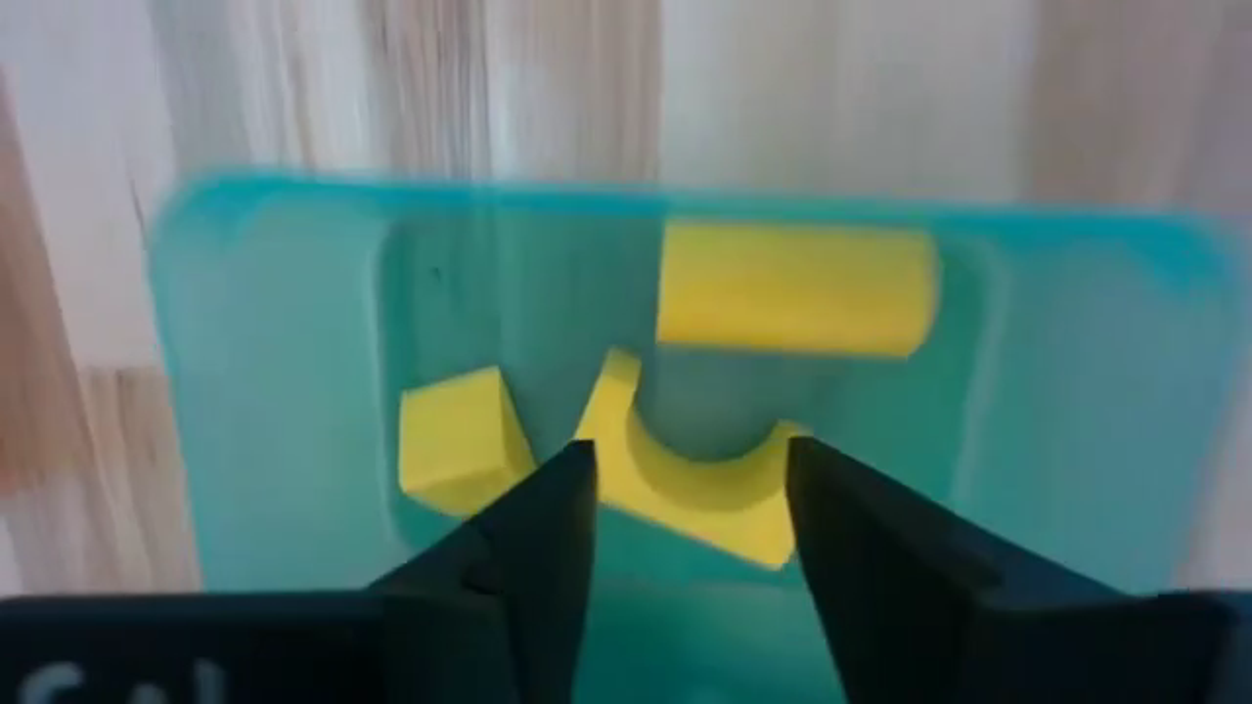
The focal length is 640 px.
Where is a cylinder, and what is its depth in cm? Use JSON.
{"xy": [797, 292], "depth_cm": 14.5}
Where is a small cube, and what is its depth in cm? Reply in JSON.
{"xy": [464, 435], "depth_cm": 16.9}
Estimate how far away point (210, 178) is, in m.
0.171
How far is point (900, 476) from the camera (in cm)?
18.1
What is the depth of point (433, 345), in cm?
17.9
